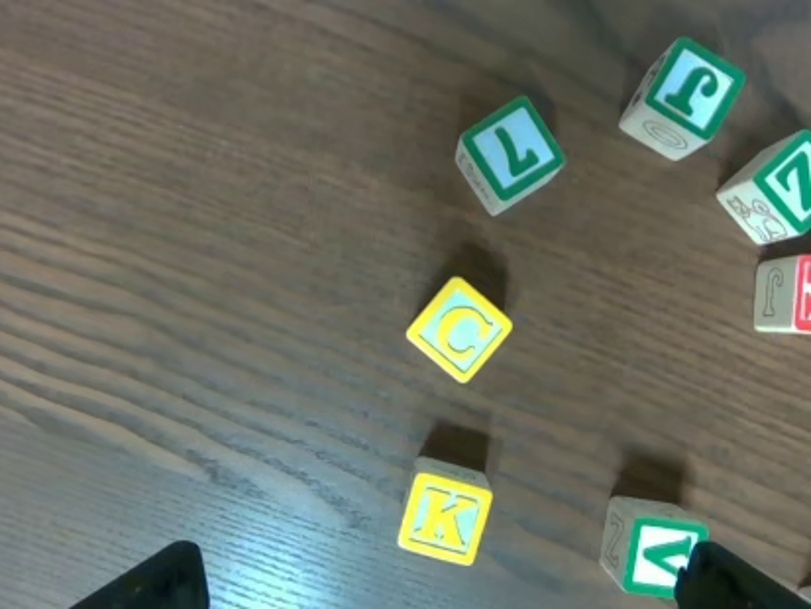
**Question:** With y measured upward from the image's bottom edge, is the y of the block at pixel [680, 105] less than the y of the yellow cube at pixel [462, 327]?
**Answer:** No

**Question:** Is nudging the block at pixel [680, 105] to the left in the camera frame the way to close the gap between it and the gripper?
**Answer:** Yes

